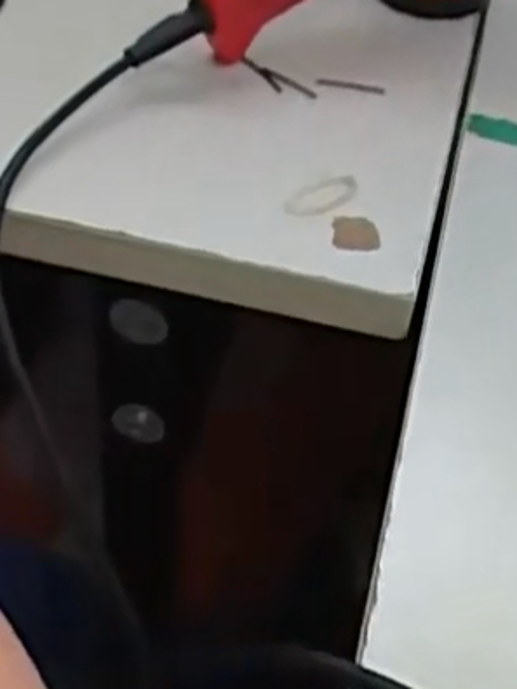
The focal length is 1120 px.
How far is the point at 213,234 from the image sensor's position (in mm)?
476

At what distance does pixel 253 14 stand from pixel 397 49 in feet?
0.272

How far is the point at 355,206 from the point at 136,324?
135mm

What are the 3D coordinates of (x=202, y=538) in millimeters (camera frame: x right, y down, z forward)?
(-31, 110, 659)

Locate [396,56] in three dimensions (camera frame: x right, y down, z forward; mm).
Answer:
(73, -153, 578)

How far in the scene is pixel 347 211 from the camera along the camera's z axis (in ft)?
1.605

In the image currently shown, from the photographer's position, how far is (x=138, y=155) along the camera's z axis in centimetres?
51.0

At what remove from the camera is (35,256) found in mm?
489

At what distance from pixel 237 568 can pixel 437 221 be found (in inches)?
10.57

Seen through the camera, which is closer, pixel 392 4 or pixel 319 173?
pixel 319 173

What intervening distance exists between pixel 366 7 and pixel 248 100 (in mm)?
97

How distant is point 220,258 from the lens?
0.466 m

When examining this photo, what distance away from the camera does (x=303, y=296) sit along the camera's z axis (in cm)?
46.9

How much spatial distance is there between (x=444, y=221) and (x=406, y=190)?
2.3cm

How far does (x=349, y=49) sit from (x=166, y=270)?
179mm

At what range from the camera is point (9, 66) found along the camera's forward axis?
579 mm

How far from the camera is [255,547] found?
0.655 m

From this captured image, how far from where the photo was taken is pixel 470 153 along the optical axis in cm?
53.3

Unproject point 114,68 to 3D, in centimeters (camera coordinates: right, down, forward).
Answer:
(-6.8, -13.1, 52.5)
